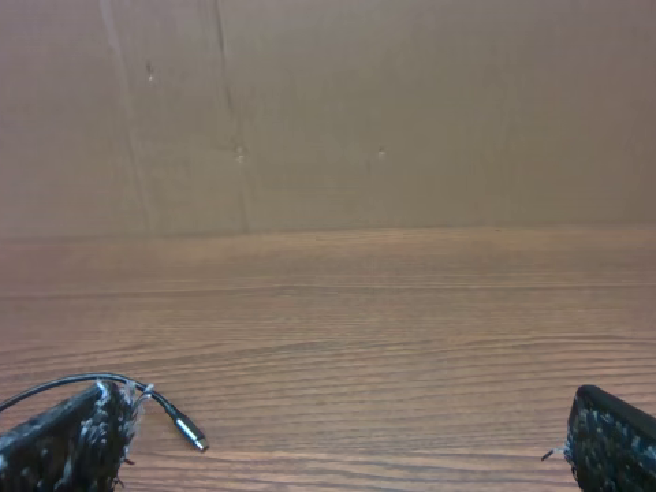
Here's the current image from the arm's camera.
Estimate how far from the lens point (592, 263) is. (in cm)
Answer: 50.4 centimetres
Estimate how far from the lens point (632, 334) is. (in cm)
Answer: 38.5 centimetres
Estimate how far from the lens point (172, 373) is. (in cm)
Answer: 39.0 centimetres
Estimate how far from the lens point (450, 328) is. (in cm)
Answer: 41.5 centimetres
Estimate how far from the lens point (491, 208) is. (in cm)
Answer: 60.9 centimetres
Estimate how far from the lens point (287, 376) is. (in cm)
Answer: 37.5 centimetres
